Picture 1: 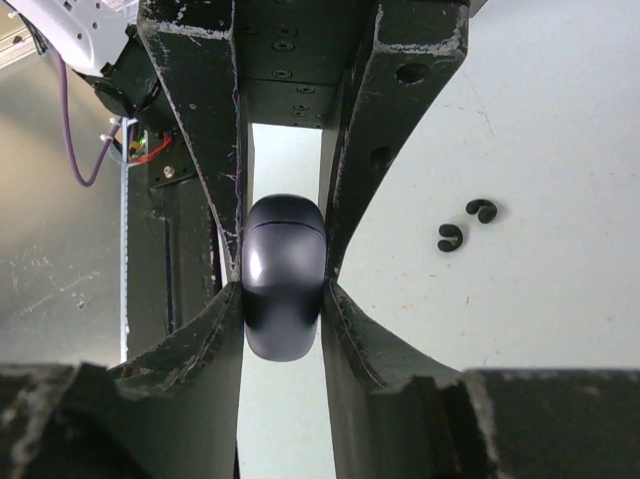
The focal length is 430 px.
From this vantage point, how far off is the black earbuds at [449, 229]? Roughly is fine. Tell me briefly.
Roughly 412 millimeters from the viewpoint.

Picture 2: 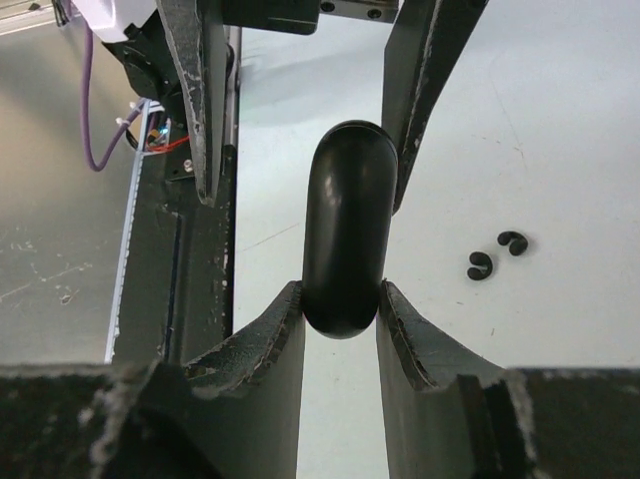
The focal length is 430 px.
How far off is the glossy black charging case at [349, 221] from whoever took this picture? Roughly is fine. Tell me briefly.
Its depth is about 113 millimeters.

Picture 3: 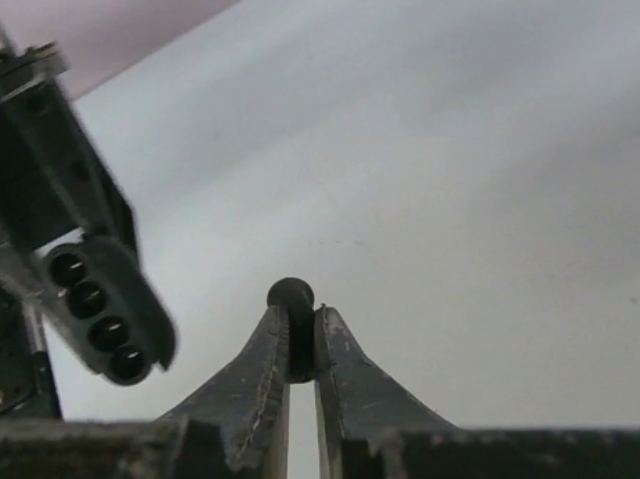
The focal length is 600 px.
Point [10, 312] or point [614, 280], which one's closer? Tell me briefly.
Point [614, 280] is closer to the camera.

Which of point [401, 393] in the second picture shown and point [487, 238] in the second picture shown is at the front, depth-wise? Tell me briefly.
point [401, 393] in the second picture shown

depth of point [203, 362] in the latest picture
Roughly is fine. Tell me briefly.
The depth is 508 millimeters.

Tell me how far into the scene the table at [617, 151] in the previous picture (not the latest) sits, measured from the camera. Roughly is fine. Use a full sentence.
The camera is 406 millimeters from the table at [617, 151] in the previous picture (not the latest).

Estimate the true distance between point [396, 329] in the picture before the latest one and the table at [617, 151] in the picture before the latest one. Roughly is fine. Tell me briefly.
It comes to 428 millimeters.

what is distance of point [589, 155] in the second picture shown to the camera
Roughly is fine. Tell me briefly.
About 411 millimeters from the camera.

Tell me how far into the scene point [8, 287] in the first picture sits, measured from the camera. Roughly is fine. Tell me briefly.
I'd estimate 559 millimeters.

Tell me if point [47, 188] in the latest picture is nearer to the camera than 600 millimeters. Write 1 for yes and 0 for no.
1

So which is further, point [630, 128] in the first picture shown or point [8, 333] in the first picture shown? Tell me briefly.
Point [8, 333] in the first picture shown, I'd say.

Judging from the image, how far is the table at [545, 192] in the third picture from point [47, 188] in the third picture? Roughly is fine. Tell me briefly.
The distance is about 386 millimeters.

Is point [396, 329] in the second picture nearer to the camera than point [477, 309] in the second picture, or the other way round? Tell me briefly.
Point [396, 329] in the second picture.

